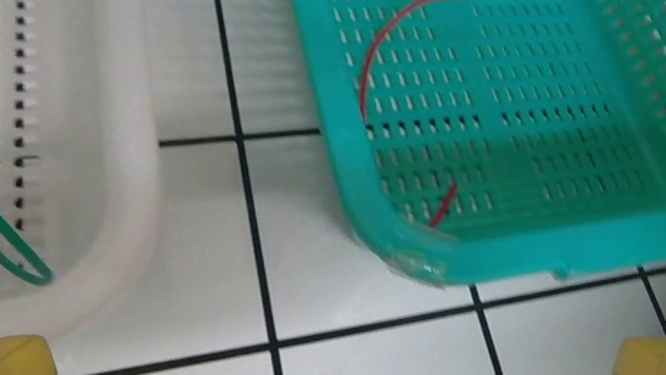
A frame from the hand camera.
Query: With the teal basket at column 544, row 247 as the goal, is the required motion of the white basket at column 114, row 168 to the left or to the right in the image?
A: right
B: left
Result: A
Query: Determine whether the teal basket at column 544, row 247 is down or up from the white basket at column 114, row 168 in the image.
A: up
B: down
Result: B
